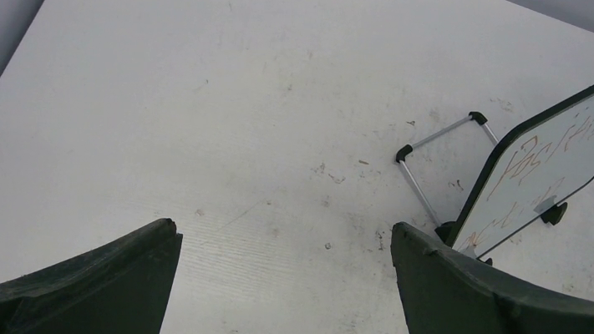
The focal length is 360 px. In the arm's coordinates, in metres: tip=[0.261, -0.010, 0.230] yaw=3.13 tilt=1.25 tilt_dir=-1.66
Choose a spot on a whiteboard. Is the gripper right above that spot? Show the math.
Whiteboard: pixel (554, 152)
Where the gripper would land: (236, 280)
Error right in the picture ≈ 0.232 m
Error up in the picture ≈ 0.093 m
Picture right, in the arm's axes = (cos(yaw), sin(yaw)) = (cos(3.13), sin(3.13)) = (-1.000, 0.012)
Picture up, in the arm's axes = (-sin(yaw), cos(yaw)) = (-0.012, -1.000)
Move = error right × picture right + error up × picture up = 0.232 × (-1.000, 0.012) + 0.093 × (-0.012, -1.000) = (-0.233, -0.090) m
Goal = tip + move = (0.261, -0.010) + (-0.233, -0.090) = (0.028, -0.100) m
Distance to move = √((-0.233)² + (-0.090)²) = 0.250 m
Lined up (within 0.02 m)? 0.250 ≥ 0.02, so no
